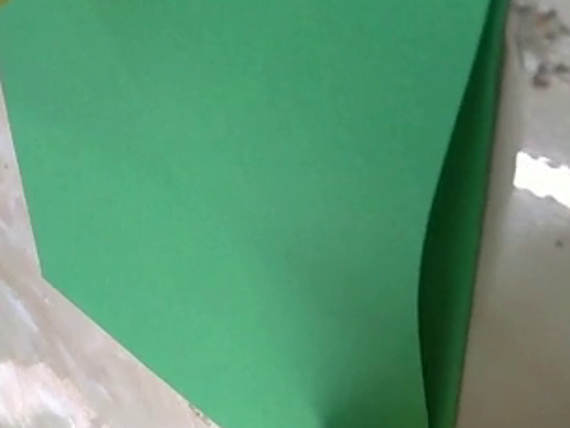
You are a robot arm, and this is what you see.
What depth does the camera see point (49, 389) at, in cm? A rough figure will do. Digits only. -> 17
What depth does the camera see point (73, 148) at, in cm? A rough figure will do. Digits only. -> 11
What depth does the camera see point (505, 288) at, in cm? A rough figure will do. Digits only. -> 6
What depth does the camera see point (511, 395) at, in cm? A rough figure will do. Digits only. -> 6
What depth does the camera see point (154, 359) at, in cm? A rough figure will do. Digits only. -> 12
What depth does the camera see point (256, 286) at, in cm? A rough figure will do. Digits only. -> 9
